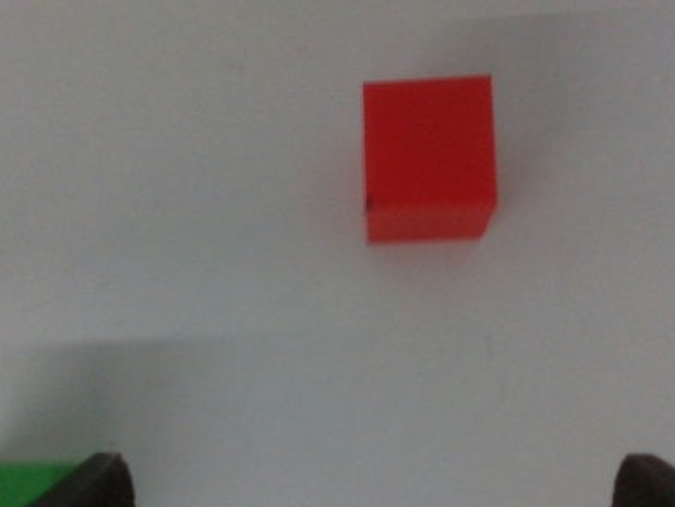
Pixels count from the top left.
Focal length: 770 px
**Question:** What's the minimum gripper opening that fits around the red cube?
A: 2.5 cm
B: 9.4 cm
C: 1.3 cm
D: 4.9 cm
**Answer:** D

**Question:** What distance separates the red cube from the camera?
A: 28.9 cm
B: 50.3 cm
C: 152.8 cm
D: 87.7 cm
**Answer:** A

